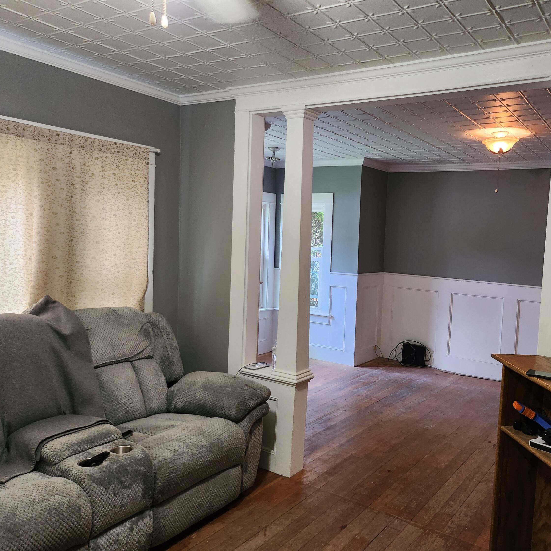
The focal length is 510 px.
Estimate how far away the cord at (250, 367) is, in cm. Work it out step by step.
Edges: (235, 373), (268, 364)
Physical size ≈ 22.8 cm
Apparent size = √((268 − 235)² + (373 − 364)²) = 34 px
Distance from the camera = focal length × physical size ÷ apparent size = 510 × 22.8 ÷ 34 = 342.0 cm
